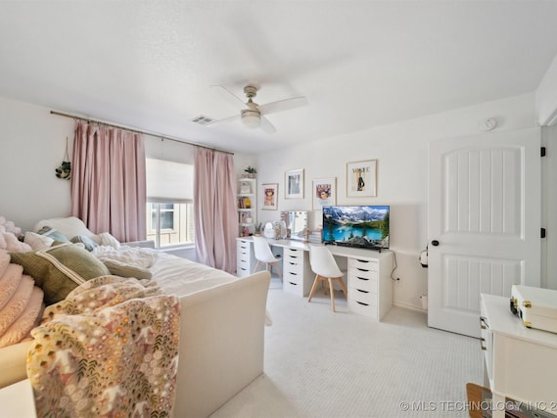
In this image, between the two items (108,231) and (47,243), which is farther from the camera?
(108,231)

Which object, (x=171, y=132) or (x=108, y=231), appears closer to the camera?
(x=108, y=231)

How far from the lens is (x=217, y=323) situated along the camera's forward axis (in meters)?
1.39

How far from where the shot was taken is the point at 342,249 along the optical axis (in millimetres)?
3273

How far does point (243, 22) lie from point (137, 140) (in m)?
2.49

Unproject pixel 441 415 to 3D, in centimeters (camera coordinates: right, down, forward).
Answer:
(100, 127, 150)

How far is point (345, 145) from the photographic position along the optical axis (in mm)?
3585

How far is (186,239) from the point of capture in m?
4.00

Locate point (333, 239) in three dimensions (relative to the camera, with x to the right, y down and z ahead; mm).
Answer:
(803, 452, 3551)

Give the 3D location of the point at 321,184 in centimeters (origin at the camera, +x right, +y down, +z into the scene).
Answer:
(68, -40, 383)

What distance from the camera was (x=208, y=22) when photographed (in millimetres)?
1370

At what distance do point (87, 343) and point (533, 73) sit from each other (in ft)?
11.3

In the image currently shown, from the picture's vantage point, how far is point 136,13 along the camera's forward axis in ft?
4.23

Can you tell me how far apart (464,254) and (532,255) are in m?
0.46

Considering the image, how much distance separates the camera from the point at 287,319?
267 cm

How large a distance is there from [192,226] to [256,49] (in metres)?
3.10

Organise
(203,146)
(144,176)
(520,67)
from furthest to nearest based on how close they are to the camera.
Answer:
(203,146)
(144,176)
(520,67)

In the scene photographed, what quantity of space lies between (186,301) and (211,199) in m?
2.98

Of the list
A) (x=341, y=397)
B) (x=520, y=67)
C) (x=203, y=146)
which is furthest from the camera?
(x=203, y=146)

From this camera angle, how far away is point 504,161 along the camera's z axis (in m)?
2.32

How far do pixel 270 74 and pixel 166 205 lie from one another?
2738 millimetres

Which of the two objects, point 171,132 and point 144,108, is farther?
point 171,132

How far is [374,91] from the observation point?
7.48 ft
